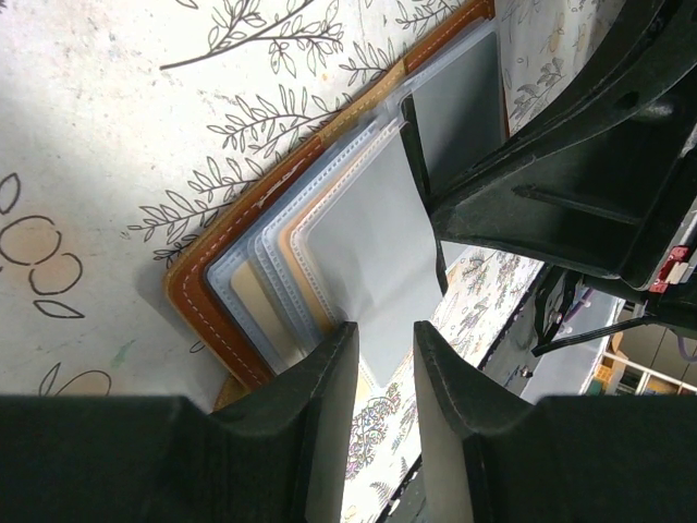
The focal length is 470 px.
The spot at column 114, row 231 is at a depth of 9.9 cm.
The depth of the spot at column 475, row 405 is 7.6 cm.
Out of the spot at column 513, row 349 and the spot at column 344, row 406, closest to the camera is the spot at column 344, row 406.
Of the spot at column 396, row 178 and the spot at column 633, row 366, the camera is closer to the spot at column 396, row 178.
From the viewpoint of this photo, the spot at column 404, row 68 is 15.1 cm away.
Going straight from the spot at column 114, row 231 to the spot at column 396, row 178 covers 8.5 cm.
